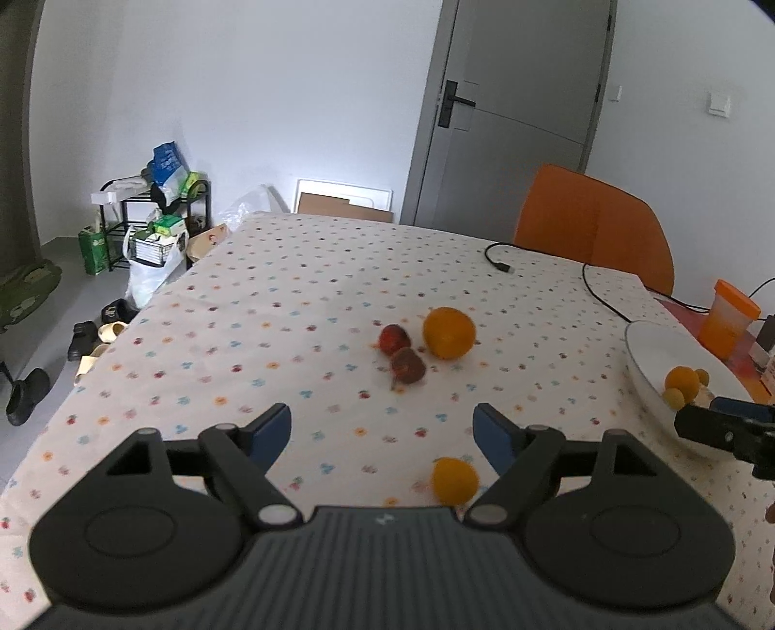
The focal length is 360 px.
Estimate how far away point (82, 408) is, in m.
0.17
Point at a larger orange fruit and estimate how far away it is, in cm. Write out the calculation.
Pixel: (448, 329)
Edges: (423, 333), (475, 333)
Span in the image = 475 - 423 = 52 px
Physical span ≈ 4.1 cm
Distance = focal length × physical span / span in the image = 360 × 4.1 / 52 = 28.4 cm
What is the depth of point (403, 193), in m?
1.66
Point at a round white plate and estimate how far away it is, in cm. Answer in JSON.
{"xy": [658, 348], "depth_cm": 32.3}
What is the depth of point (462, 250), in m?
0.50
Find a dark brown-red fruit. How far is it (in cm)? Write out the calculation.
Pixel: (394, 338)
Edges: (379, 346), (406, 332)
Span in the image = √((406 - 379)² + (346 - 332)²) = 30 px
Physical span ≈ 2.3 cm
Distance = focal length × physical span / span in the image = 360 × 2.3 / 30 = 27.6 cm
